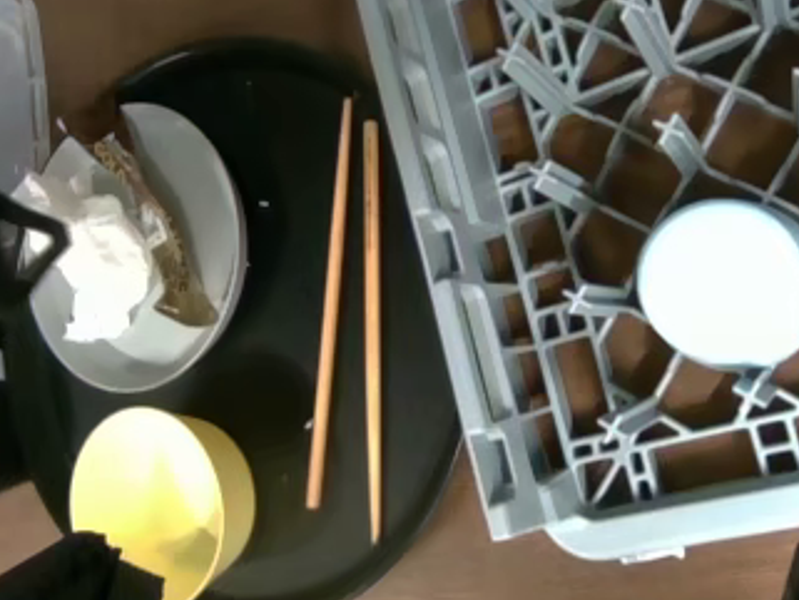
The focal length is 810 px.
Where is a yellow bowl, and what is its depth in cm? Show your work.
Pixel: (163, 481)
Endpoints: (95, 429), (233, 559)
Size in pixels = √((233 - 95)² + (559 - 429)²) = 190 px
Physical size ≈ 11.7 cm
Depth = focal length · physical size / size in pixels = 810 · 11.7 / 190 = 49.9 cm
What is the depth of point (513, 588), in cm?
42.9
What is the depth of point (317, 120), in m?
0.49
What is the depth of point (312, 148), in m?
0.49
